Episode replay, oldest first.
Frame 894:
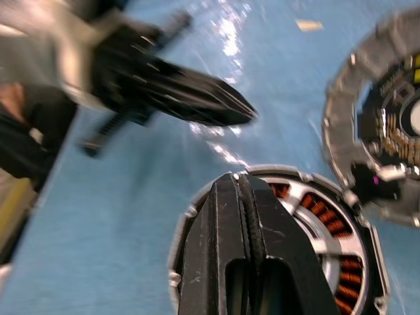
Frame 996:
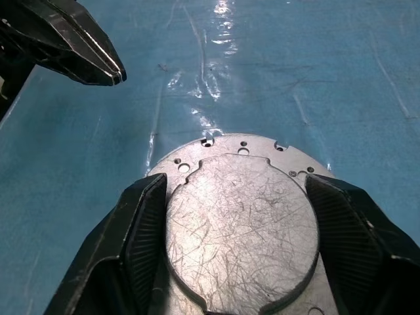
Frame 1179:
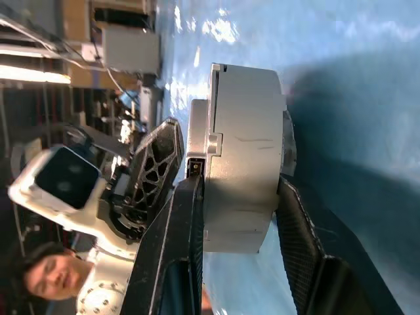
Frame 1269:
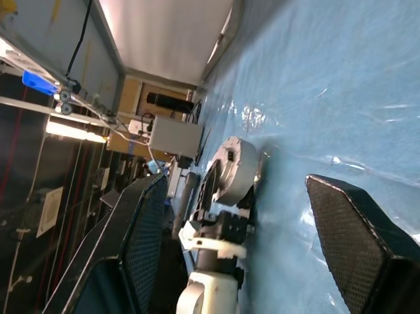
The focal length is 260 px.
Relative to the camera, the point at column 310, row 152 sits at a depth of 9.4 inches.
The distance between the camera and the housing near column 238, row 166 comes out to 12.0 inches.
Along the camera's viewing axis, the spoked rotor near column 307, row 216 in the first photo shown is 5.1 inches out.
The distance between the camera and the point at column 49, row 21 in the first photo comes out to 5.3 inches.
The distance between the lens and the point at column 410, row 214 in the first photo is 4.1 inches.
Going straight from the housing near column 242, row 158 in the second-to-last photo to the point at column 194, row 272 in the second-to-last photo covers 1.6 inches.
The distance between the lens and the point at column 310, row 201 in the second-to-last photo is 2.8 inches.
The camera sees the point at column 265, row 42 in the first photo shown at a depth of 12.4 inches.
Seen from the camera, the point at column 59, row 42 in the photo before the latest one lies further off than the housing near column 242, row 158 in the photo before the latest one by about 31.3 inches.
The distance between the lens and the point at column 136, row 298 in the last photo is 2.7 inches.
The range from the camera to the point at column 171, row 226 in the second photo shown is 3.4 inches.
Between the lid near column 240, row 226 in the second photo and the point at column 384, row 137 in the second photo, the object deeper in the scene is the point at column 384, row 137 in the second photo.
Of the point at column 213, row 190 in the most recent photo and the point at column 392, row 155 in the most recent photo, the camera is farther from the point at column 213, row 190 in the most recent photo.
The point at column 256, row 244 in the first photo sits 2.5 inches from the camera.
